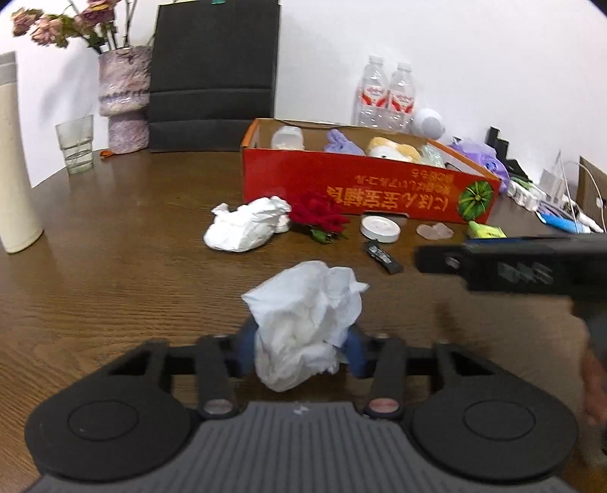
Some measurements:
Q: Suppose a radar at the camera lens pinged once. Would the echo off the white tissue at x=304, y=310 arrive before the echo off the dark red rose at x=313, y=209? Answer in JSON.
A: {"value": "yes"}
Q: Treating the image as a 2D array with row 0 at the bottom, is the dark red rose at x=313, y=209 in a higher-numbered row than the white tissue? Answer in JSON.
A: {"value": "yes"}
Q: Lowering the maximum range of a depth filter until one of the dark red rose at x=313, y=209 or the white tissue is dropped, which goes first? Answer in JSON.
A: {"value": "the dark red rose"}
